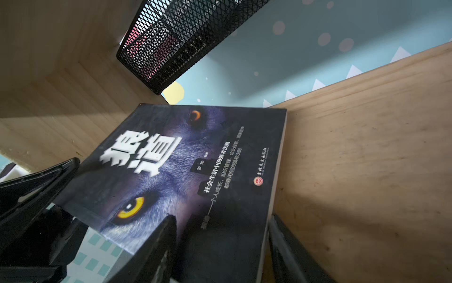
[INFO] end effector approach offset of the cover at (x=186, y=161) (inches): 2
